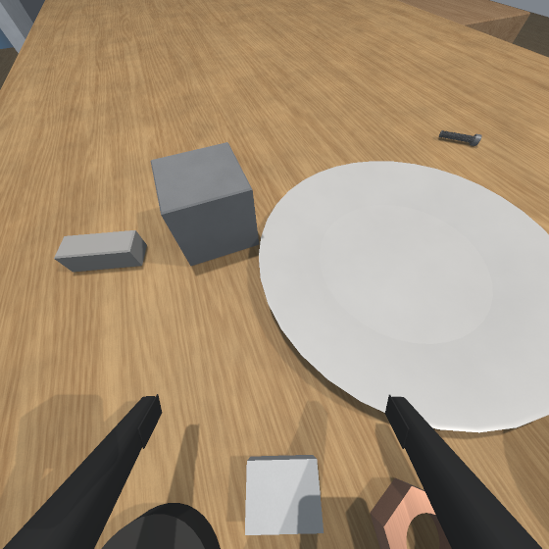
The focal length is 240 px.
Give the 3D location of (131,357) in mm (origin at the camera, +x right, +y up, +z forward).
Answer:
(-102, -59, 172)

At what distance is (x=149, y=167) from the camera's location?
0.947ft

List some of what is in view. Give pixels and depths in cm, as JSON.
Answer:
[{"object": "bolt", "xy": [461, 137], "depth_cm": 29.4}, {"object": "plate", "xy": [414, 292], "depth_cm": 19.0}, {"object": "nut", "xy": [400, 514], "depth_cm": 11.2}, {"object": "block", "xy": [282, 495], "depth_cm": 11.8}]

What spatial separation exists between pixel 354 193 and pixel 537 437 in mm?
219

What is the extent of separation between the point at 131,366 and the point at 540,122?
552mm

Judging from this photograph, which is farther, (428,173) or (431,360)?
(428,173)

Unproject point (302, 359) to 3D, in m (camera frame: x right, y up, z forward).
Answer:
(0.020, -0.060, 0.169)

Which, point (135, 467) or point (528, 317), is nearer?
point (135, 467)

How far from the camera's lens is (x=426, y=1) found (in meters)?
0.915

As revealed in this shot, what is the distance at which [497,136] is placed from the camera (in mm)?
306

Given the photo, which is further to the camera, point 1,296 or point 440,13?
point 440,13

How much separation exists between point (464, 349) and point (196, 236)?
8.15 inches

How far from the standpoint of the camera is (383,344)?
0.546 ft

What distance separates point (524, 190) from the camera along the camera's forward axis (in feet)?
0.830

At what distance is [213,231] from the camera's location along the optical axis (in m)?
0.188

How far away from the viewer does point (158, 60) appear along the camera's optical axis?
46.5 cm

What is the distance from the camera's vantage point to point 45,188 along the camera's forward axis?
0.892 feet

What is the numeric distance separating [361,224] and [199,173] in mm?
149
